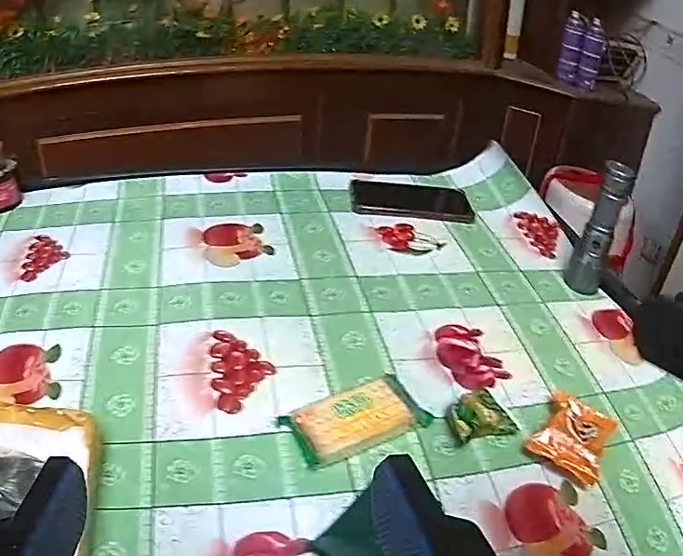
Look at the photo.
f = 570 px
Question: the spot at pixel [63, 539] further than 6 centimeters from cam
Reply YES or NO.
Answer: YES

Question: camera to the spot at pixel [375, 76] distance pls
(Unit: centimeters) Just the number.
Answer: 145.7

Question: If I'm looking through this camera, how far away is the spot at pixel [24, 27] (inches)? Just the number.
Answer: 44.7

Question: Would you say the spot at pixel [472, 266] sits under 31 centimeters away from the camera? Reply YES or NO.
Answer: NO

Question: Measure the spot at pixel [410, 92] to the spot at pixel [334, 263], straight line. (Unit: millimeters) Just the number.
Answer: 1048

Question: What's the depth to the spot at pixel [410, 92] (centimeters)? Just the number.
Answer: 151.8

